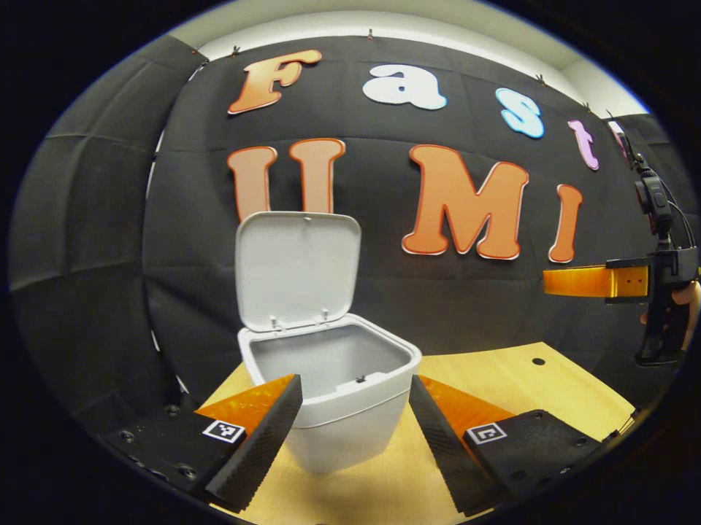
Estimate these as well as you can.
[INFO] larger camera distance the desktop garbage bin or the spot at pixel (381, 298): The spot at pixel (381, 298).
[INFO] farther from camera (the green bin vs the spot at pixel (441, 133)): No green bin visible.
[INFO] the spot at pixel (434, 285) depth (from camera): 62.4cm.
[INFO] distance from camera to the spot at pixel (394, 327): 67.0cm.
